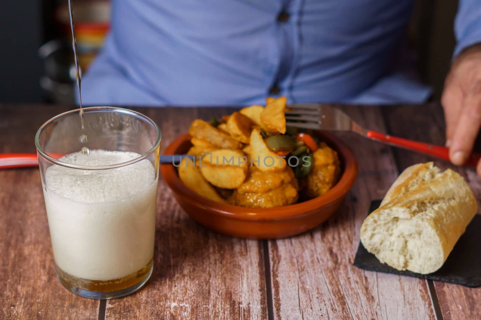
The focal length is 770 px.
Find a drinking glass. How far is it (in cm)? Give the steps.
Position in the image: (100, 197)
Endpoints: (96, 107), (105, 298)
Size in the image = √((105 − 96)² + (298 − 107)²) = 191 px
Actual size ≈ 13.4 cm
Distance = focal length × actual size ÷ size in the image = 770 × 13.4 ÷ 191 = 54.0 cm
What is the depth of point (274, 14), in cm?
82.9
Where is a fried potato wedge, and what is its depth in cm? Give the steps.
Position in the image: (212, 135)
Endpoints: (190, 125), (241, 147)
Size in the image = √((241 − 190)² + (147 − 125)²) = 56 px
Actual size ≈ 4.4 cm
Distance = focal length × actual size ÷ size in the image = 770 × 4.4 ÷ 56 = 60.5 cm
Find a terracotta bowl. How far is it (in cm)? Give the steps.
Position in the image: (260, 216)
Endpoints: (179, 203), (342, 198)
Size in the image = √((342 − 179)² + (203 − 198)²) = 163 px
Actual size ≈ 12.6 cm
Distance = focal length × actual size ÷ size in the image = 770 × 12.6 ÷ 163 = 59.5 cm
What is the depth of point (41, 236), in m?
0.611
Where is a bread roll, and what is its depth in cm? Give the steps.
Position in the image: (420, 219)
Endpoints: (379, 260), (462, 177)
Size in the image = √((462 − 379)² + (260 − 177)²) = 117 px
Actual size ≈ 8.9 cm
Distance = focal length × actual size ÷ size in the image = 770 × 8.9 ÷ 117 = 58.6 cm
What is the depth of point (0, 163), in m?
0.680
